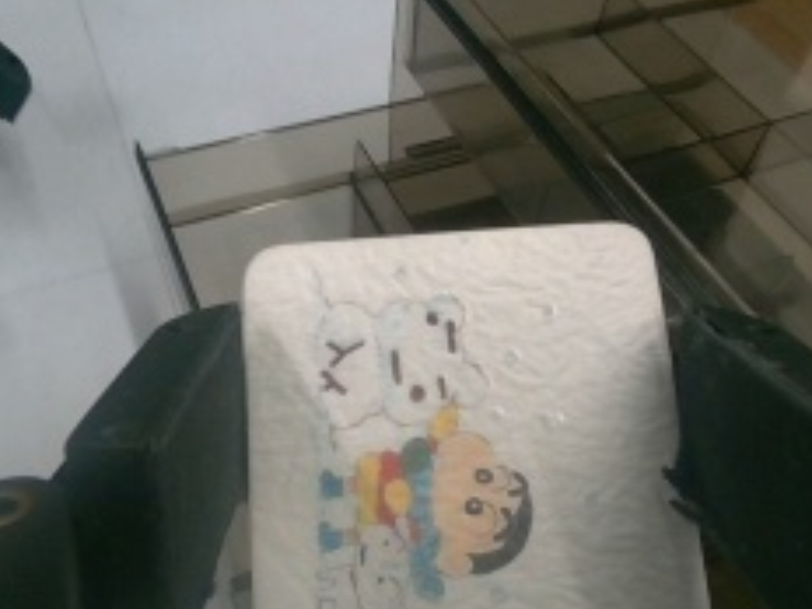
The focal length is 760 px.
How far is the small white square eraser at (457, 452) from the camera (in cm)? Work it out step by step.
Real size ≈ 5.0 cm
Opposite edges: (251, 468), (677, 437)
Size in pixels = √((677 - 251)² + (468 - 437)²) = 427 px
Distance = focal length × real size / size in pixels = 760 × 5.0 / 427 = 8.9 cm
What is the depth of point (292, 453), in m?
0.089
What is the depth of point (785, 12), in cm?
22.8
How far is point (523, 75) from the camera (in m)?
0.172
